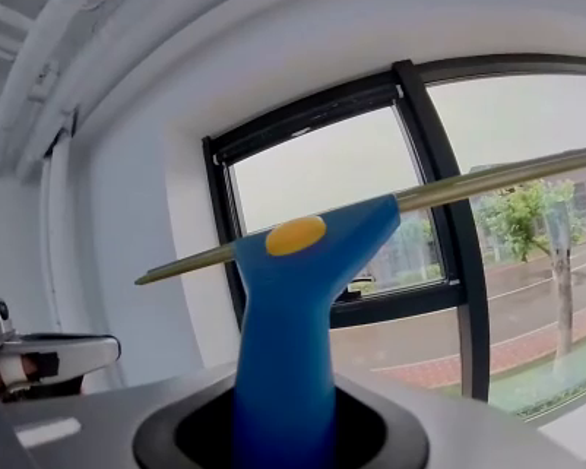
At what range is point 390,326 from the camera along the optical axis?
780 mm

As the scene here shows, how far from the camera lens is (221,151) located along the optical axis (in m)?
0.94

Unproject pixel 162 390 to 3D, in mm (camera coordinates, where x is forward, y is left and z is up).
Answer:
(61, 47, -55)

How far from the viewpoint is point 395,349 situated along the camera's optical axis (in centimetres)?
77.2

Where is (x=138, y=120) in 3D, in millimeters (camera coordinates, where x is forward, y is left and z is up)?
(790, 660, 503)

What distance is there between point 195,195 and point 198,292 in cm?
38.8

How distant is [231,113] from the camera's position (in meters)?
0.86

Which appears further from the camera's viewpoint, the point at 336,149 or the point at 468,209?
the point at 336,149

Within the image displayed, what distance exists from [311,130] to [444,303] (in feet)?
2.72

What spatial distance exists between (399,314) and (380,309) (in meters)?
0.07

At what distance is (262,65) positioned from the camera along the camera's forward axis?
2.158 feet

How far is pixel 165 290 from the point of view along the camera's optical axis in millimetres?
685

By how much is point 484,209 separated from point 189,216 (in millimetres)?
1090

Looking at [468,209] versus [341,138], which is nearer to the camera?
[468,209]

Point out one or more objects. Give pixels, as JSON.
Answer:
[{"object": "squeegee", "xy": [293, 322]}]

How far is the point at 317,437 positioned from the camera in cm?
5.7

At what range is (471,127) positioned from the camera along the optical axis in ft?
2.26
